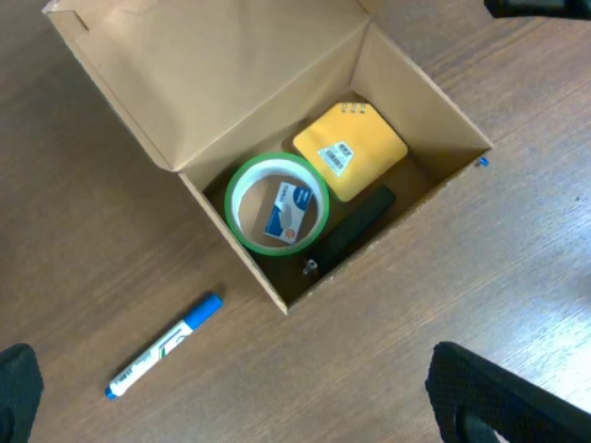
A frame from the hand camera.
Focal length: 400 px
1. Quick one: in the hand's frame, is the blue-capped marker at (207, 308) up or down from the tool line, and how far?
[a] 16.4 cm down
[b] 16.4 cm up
a
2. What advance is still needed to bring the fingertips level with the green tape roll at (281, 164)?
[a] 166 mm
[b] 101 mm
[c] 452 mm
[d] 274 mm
d
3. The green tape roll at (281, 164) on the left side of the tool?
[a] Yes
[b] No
b
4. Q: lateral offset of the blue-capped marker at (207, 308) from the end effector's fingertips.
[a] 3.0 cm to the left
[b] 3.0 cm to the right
a
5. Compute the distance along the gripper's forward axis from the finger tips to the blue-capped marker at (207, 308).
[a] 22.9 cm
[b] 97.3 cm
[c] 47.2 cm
a
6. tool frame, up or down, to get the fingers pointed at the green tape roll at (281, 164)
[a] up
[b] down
b
